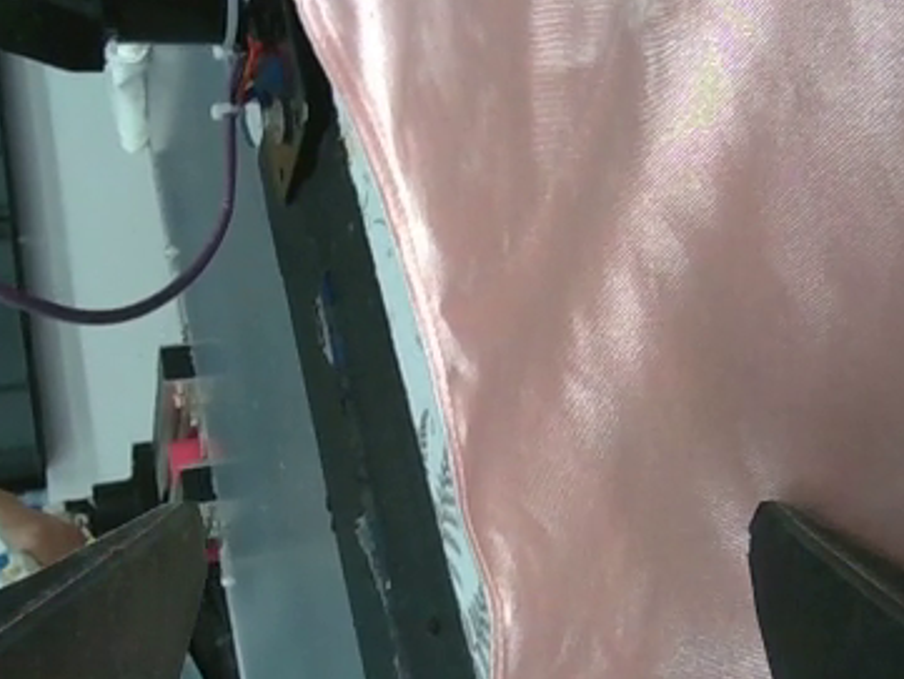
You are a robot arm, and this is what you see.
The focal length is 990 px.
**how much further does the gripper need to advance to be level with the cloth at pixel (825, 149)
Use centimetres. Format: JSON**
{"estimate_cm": 2.7}

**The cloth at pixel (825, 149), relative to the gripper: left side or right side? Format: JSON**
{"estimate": "right"}

